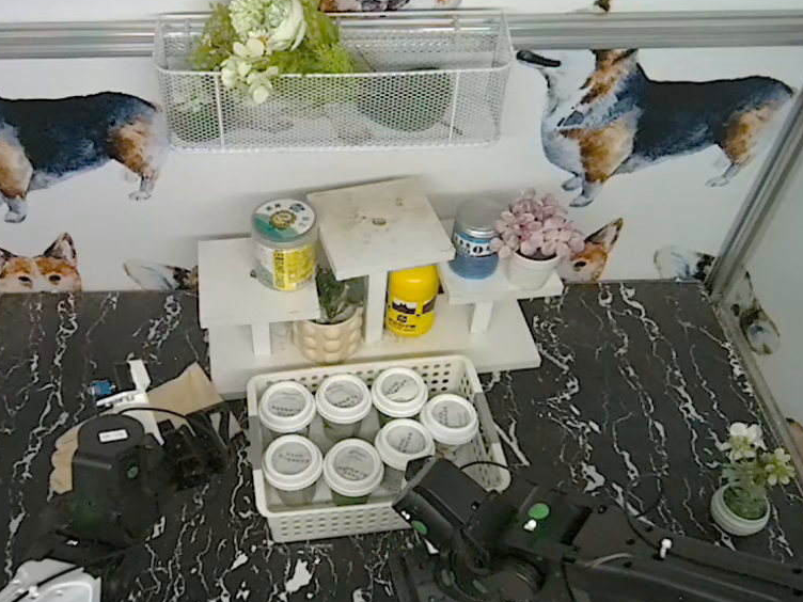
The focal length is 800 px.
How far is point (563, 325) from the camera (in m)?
1.199
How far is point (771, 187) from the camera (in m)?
1.115
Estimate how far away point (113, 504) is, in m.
0.671
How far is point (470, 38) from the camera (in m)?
0.932
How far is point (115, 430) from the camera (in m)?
0.689
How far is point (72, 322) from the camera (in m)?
1.204
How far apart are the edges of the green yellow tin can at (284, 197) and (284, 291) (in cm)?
11.6
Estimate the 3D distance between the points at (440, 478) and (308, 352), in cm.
49.1
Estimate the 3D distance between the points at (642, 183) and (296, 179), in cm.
49.5
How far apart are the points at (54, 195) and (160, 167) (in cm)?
16.3
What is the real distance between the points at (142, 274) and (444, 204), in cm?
50.1
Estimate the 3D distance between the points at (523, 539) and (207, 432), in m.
0.328
